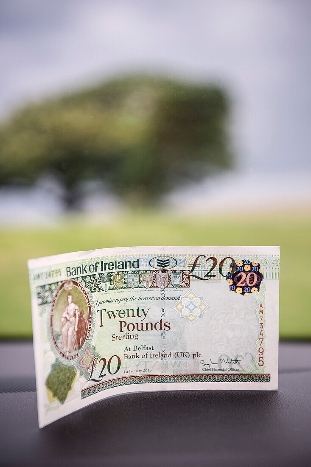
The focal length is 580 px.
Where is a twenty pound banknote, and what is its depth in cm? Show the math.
Pixel: (153, 323)
Opposite edges: (34, 336), (277, 306)
Size in pixels = √((277 - 34)² + (336 - 306)²) = 245 px
Physical size ≈ 13.0 cm
Depth = focal length × physical size / size in pixels = 580 × 13.0 / 245 = 30.8 cm
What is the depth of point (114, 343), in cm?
30.9
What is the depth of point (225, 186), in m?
0.40
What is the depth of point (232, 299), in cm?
31.2
